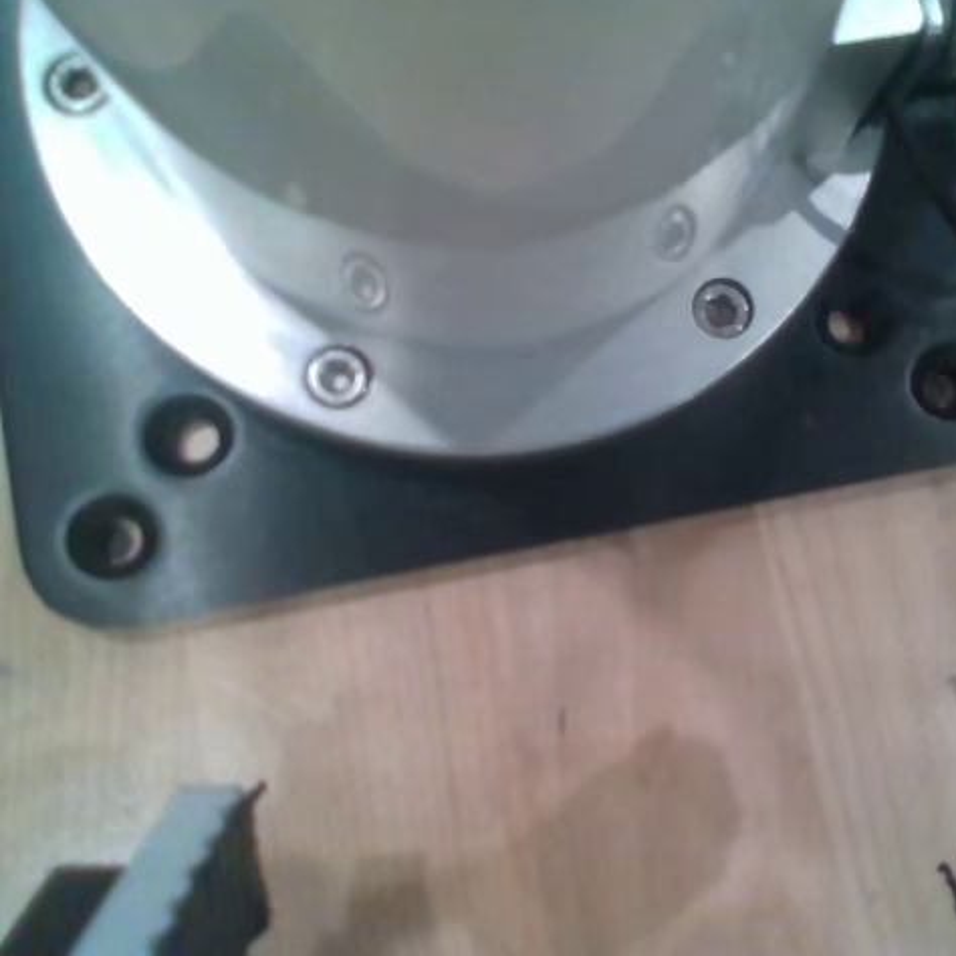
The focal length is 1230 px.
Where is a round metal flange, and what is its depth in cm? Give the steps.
Position in the image: (446, 392)
Edge pixels: (55, 194), (791, 316)
Apparent span = √((791 - 55)² + (316 - 194)²) = 746 px
Actual span ≈ 10.0 cm
Distance = focal length × actual span / apparent span = 1230 × 10.0 / 746 = 16.5 cm
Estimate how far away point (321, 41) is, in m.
0.070
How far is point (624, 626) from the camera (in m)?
0.184
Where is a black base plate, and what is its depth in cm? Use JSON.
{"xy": [297, 513], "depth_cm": 17.6}
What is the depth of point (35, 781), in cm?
17.2
